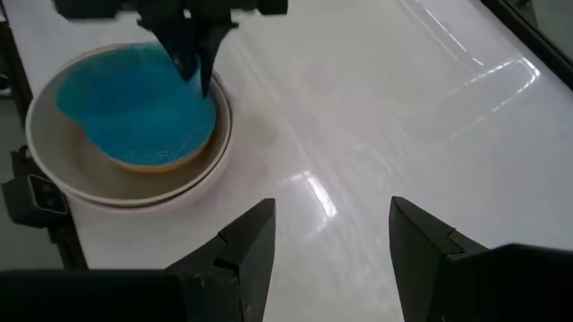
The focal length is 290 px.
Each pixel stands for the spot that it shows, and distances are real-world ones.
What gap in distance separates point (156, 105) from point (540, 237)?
1.580 feet

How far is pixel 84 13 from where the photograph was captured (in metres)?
0.198

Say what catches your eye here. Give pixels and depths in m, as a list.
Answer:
- teal-blue bowl [134, 113]: 0.289 m

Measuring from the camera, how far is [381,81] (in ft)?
1.457

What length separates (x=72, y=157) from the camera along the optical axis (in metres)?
0.282

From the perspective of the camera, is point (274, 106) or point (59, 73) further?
point (274, 106)

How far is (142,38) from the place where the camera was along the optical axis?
0.444 metres

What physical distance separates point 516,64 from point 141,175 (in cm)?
59.0

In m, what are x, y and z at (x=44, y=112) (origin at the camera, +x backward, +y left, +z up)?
(-0.272, 0.230, 0.047)

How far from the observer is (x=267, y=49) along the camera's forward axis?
0.454 metres

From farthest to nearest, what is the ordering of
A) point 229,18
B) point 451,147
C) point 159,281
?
point 451,147, point 229,18, point 159,281

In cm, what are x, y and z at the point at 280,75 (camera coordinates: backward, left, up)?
(-43.6, 0.9, 13.1)

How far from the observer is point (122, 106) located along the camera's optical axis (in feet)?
0.951

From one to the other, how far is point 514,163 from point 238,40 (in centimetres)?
44.4

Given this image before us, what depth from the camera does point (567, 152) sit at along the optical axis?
413 mm

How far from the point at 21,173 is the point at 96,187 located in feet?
0.429

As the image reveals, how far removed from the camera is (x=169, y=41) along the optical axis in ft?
0.824

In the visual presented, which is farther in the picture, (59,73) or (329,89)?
(329,89)
